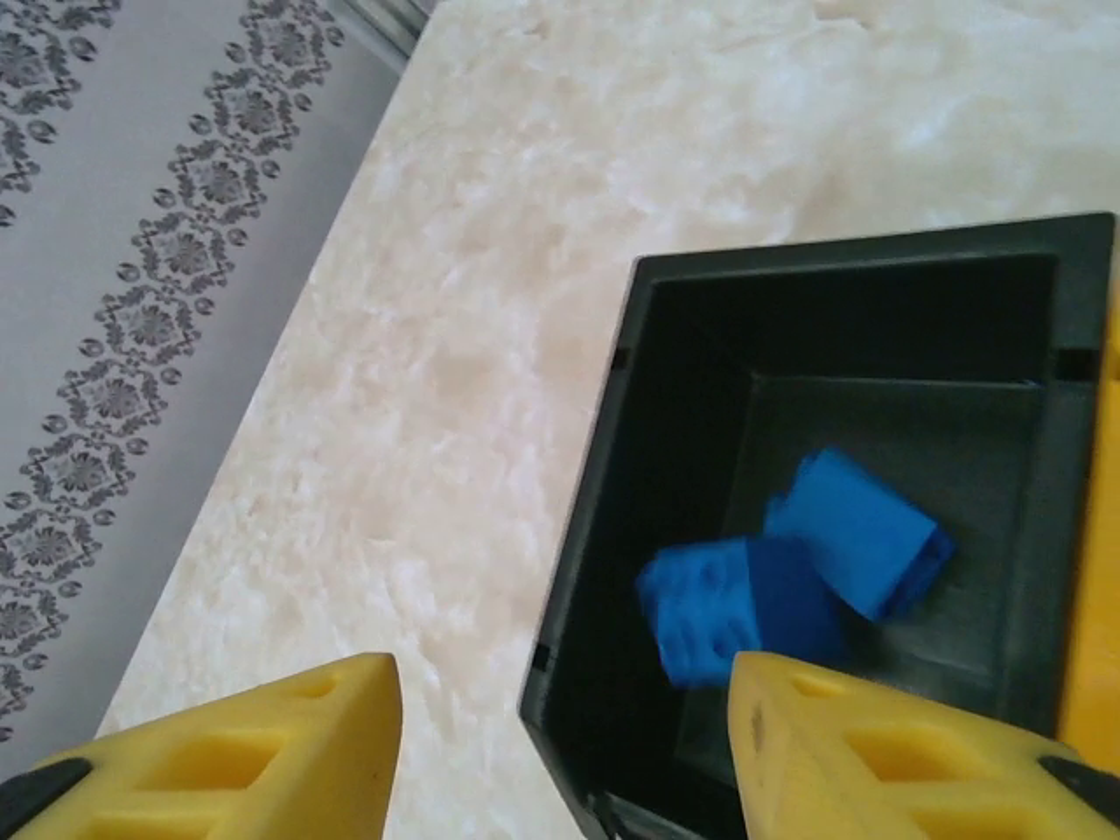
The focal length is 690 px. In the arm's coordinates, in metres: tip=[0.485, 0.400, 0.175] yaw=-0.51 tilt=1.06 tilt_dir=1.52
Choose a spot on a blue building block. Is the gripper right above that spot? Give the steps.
Blue building block: pixel (881, 552)
Spot straight below the gripper: (883, 721)
Offset right in the image ≈ 0.017 m
Offset up in the image ≈ 0.042 m
Image right, in the arm's axes = (cos(yaw), sin(yaw)) = (cos(-0.51), sin(-0.51)) = (0.873, -0.488)
Image up, in the arm's axes = (-sin(yaw), cos(yaw)) = (0.488, 0.873)
Move = offset right × image right + offset up × image up = 0.017 × (0.873, -0.488) + 0.042 × (0.488, 0.873) = (0.035, 0.028) m
Target = tip + move = (0.485, 0.400) + (0.035, 0.028) = (0.520, 0.428) m
Length of the move = √(0.035² + 0.028²) = 0.045 m
Lined up (within 0.02 m)? 0.045 ≥ 0.02, so no
